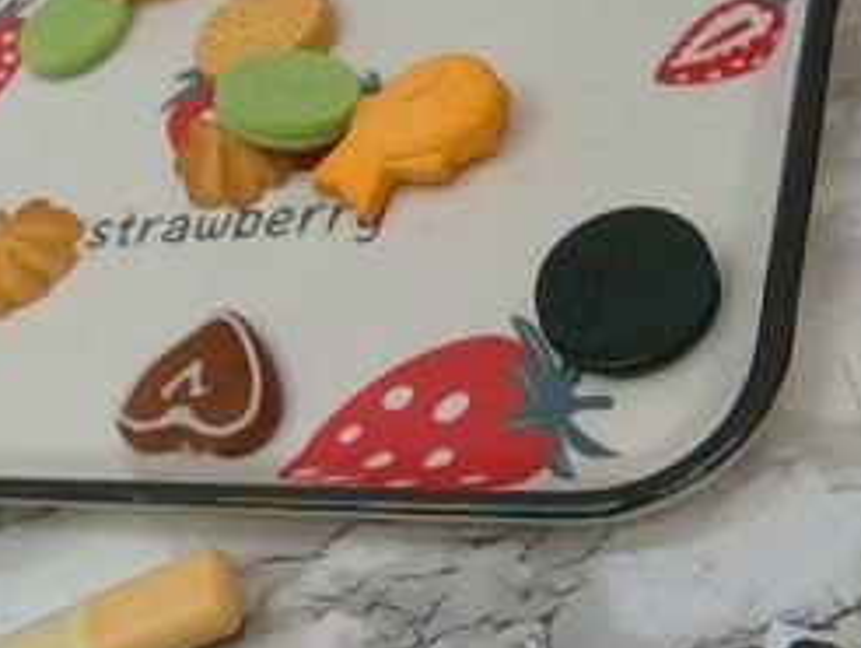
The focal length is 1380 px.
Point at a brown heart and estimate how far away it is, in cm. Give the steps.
Position in the image: (204, 387)
Endpoints: (146, 451), (270, 354)
Apparent size = sqrt((270 - 146)**2 + (451 - 354)**2) = 157 px
Real size ~ 4.4 cm
Distance from the camera = focal length * real size / apparent size = 1380 * 4.4 / 157 = 38.7 cm
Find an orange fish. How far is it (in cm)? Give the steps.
Position in the image: (414, 127)
Endpoints: (319, 188), (503, 80)
Apparent size = sqrt((503 - 319)**2 + (188 - 80)**2) = 213 px
Real size ~ 6.2 cm
Distance from the camera = focal length * real size / apparent size = 1380 * 6.2 / 213 = 40.2 cm
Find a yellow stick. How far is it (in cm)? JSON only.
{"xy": [110, 628], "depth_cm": 34.3}
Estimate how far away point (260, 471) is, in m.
0.366
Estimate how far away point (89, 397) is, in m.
0.407
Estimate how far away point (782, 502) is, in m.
0.310
